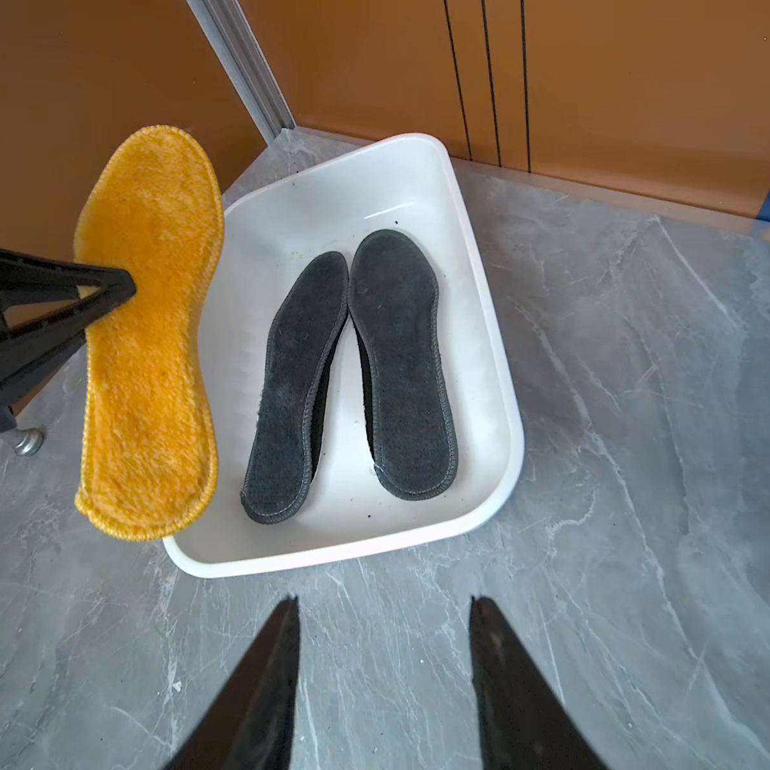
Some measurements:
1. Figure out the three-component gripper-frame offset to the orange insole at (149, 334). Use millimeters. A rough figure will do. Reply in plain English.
In gripper coordinates, the offset from the fingertips to the orange insole at (149, 334) is 130 mm left, 1 mm up and 157 mm forward.
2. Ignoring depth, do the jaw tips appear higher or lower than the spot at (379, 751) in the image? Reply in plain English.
The jaw tips are higher in the image.
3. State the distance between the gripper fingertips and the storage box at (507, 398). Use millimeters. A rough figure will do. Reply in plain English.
The storage box at (507, 398) is located 184 mm from the end effector's fingertips.
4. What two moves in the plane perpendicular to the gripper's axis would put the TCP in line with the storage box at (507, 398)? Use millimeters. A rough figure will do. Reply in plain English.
The sideways and vertical offset from the gripper's axis to the storage box at (507, 398) is 73 mm right and 39 mm down.
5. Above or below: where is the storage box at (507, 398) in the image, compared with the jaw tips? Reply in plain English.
The storage box at (507, 398) appears above the jaw tips in the image.
